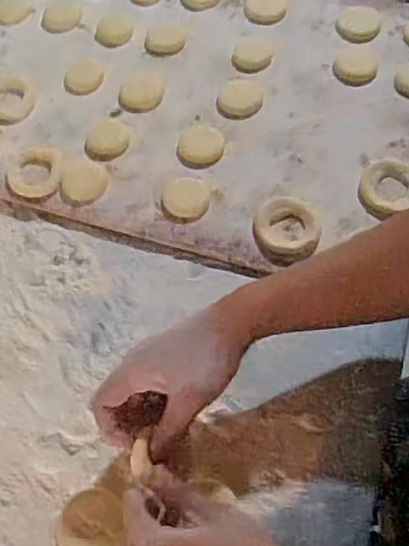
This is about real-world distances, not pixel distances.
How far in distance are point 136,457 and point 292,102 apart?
45.7 cm

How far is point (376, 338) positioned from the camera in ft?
1.808

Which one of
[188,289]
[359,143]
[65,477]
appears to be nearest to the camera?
[65,477]

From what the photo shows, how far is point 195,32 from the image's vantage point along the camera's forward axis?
0.757 metres

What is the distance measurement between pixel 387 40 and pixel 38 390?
23.02 inches

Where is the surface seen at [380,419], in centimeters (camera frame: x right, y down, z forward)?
(14.8, 12.3, 51.8)

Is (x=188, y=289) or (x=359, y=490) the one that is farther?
(x=188, y=289)

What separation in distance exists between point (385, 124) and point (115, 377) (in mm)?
436

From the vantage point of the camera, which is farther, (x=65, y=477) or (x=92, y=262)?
(x=92, y=262)

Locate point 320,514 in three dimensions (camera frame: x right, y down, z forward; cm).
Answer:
(8.9, 18.7, 47.8)

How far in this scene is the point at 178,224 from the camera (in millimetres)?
622

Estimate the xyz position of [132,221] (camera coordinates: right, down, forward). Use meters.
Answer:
(-0.075, -0.054, 0.625)

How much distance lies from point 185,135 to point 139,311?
21.8 cm

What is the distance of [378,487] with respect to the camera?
487 millimetres

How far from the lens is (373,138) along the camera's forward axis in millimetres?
672

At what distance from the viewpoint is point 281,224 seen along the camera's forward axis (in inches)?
24.14

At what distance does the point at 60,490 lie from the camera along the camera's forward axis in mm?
498

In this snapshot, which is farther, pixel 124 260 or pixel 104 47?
pixel 104 47

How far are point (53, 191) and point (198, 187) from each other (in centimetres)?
15.5

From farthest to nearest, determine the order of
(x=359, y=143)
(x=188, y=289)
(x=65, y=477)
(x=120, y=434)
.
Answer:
(x=359, y=143) > (x=188, y=289) > (x=65, y=477) > (x=120, y=434)

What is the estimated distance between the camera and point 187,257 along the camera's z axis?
2.000ft

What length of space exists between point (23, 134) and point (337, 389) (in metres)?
0.439

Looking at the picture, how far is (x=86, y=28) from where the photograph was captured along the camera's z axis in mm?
765
